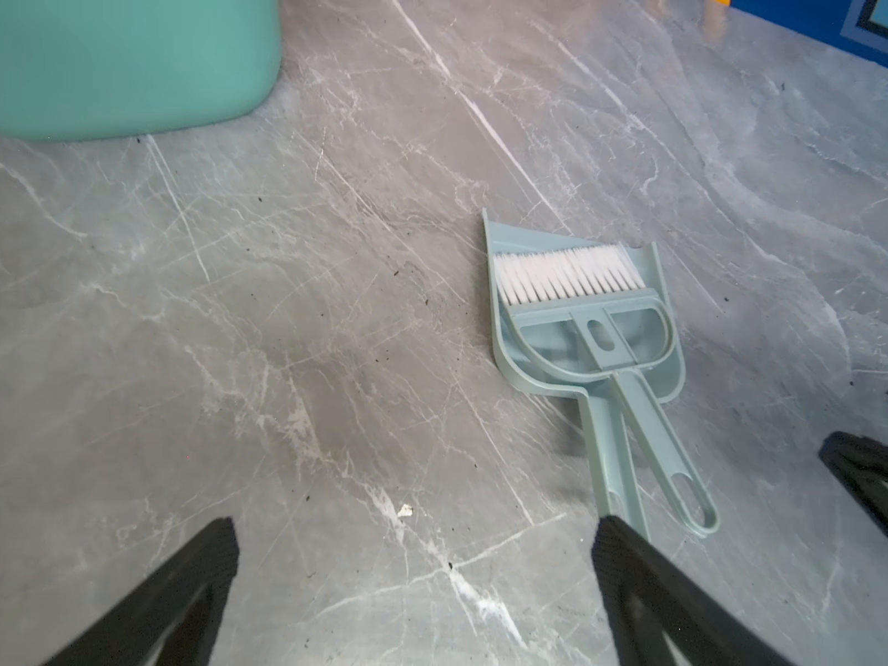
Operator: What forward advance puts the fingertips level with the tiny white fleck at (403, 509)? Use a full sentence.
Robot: In the gripper's forward direction, the gap from the tips to the tiny white fleck at (403, 509) measures 0.072m.
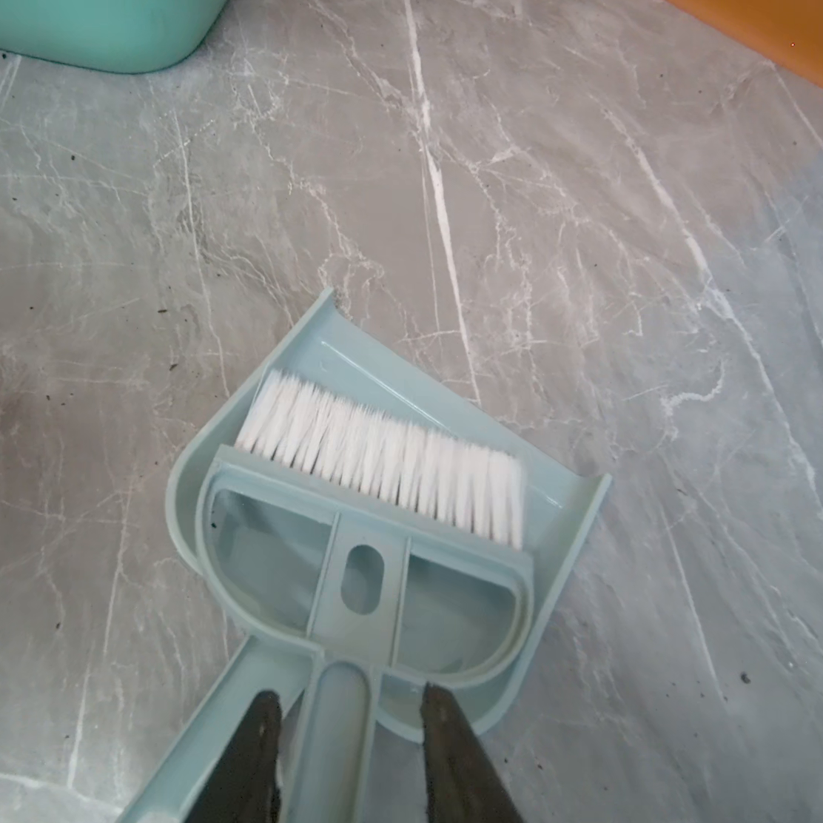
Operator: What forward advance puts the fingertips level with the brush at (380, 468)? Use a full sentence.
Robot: In the gripper's forward direction, the gap from the tips to the brush at (380, 468) measures 0.085m.
